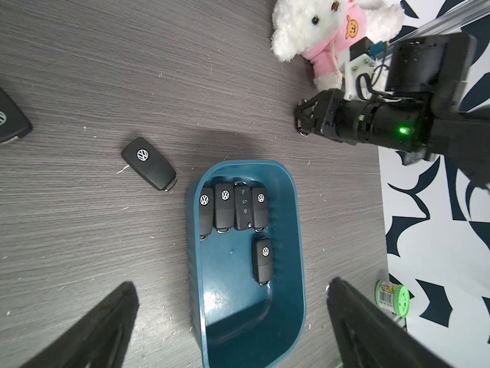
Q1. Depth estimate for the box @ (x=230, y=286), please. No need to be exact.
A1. about 31 centimetres

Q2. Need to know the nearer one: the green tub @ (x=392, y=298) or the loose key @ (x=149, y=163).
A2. the loose key

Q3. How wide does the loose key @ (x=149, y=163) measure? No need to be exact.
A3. about 4 centimetres

